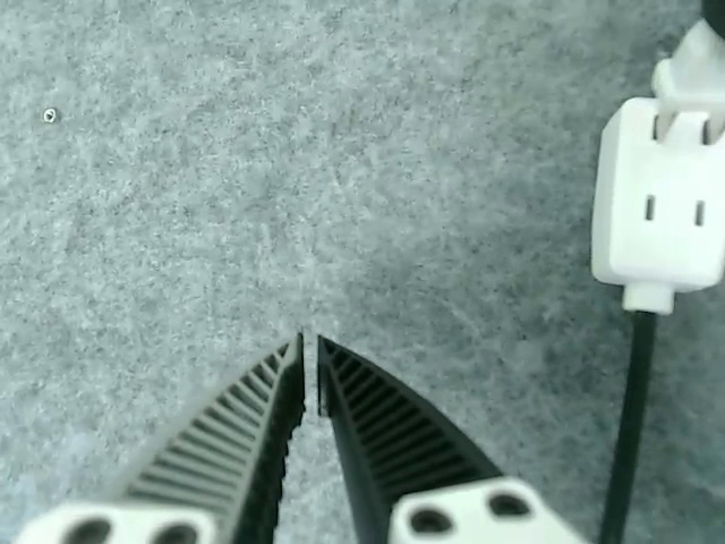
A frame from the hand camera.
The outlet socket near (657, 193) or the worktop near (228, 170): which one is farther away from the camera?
The worktop.
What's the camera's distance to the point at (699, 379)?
0.144m.
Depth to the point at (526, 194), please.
0.159m.
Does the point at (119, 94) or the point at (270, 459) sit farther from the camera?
The point at (119, 94).
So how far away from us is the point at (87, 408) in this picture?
0.177m.
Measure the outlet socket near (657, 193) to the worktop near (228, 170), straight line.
0.132m.
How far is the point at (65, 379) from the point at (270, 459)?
0.122m.
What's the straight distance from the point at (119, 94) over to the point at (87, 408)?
0.114m.
